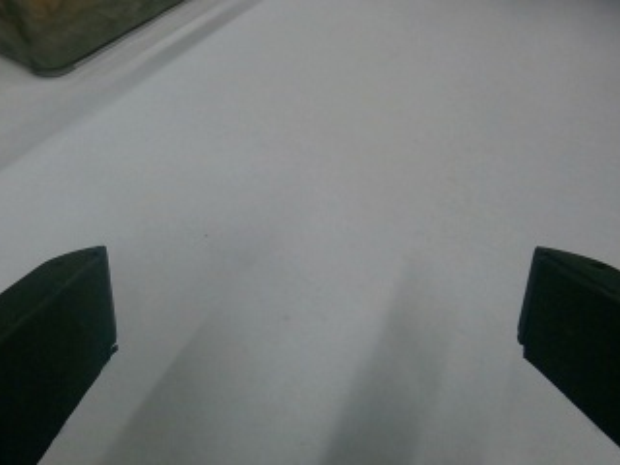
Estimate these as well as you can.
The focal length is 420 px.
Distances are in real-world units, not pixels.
how far apart the spot at pixel x=310, y=41 and the spot at pixel x=309, y=72
roughly 3.1 cm
Is the spot at pixel x=30, y=113 nearer to the point the photo was taken from than the spot at pixel x=188, y=359?
no
am i right that the spot at pixel x=309, y=72 is further from camera than the spot at pixel x=59, y=235
yes
